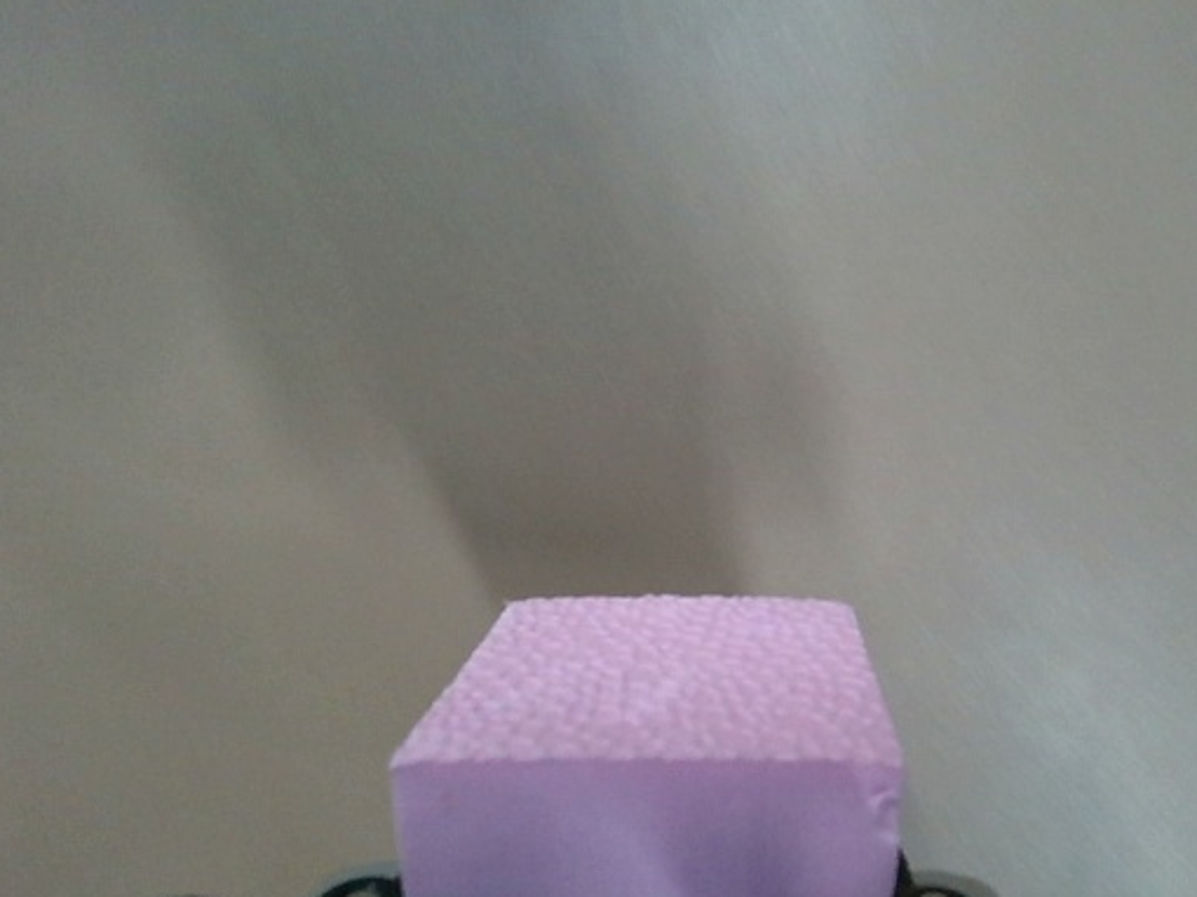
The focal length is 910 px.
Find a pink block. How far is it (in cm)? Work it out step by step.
Position in the image: (646, 794)
Opposite edges: (397, 827), (897, 827)
Span in pixels = 897 − 397 = 500 px
True span ≈ 6.0 cm
Distance from the camera = focal length × true span ÷ span in pixels = 910 × 6.0 ÷ 500 = 10.9 cm
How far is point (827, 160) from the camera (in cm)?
21.7
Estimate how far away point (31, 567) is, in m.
0.255
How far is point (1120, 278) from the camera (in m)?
0.214
